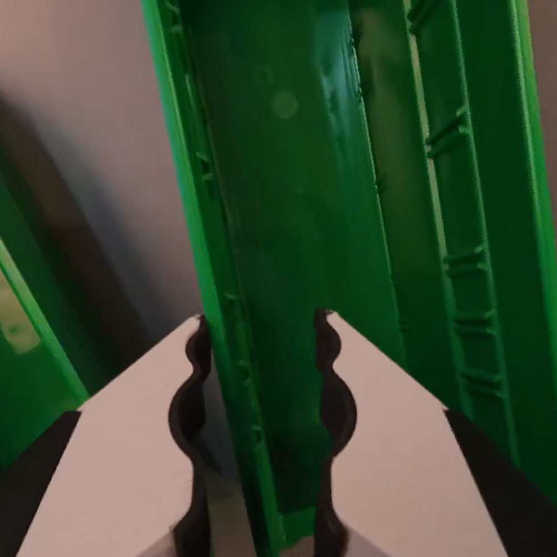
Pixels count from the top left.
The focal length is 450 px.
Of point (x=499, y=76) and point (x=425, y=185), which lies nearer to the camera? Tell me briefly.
Point (x=499, y=76), it seems.

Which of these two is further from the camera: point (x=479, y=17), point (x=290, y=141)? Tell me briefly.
The more distant is point (x=290, y=141).

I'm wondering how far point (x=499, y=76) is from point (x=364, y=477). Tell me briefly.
I get 13.2cm.

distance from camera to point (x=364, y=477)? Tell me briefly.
Roughly 7.3cm.

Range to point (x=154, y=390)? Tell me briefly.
Point (x=154, y=390) sits about 9.5cm away.

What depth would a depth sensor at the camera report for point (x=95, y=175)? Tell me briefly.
Depth: 23.2cm.

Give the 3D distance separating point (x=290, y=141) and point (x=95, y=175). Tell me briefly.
I get 9.5cm.

